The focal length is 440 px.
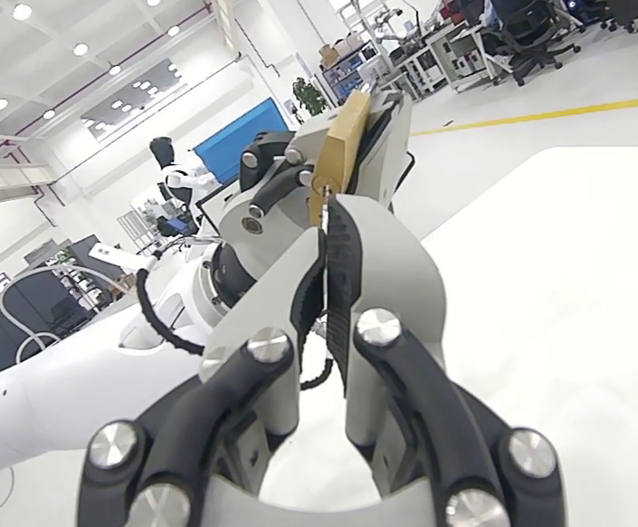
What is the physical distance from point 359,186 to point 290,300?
8.1cm

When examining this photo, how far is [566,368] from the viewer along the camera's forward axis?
0.31 m

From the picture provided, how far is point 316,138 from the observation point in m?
0.18

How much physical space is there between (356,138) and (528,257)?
0.35m

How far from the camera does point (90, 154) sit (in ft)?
19.46

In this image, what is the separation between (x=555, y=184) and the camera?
516 mm

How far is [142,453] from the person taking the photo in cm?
7.4

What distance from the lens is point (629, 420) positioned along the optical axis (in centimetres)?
25.7

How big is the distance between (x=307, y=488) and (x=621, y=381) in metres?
0.26

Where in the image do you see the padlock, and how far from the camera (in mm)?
(343, 143), 146 mm

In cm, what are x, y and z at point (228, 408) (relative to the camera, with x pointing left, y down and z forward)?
(1.6, 2.6, 7.9)

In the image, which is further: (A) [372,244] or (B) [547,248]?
(B) [547,248]

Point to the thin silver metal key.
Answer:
(325, 212)

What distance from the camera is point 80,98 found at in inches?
227.13

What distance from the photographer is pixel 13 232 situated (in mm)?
5755

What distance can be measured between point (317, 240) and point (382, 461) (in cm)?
5.8

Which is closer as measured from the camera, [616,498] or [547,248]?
[616,498]

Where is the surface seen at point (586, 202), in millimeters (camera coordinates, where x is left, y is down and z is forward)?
(-278, -64, 447)

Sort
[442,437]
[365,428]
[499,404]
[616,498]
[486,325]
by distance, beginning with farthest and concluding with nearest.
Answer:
[486,325] > [499,404] > [616,498] > [365,428] > [442,437]
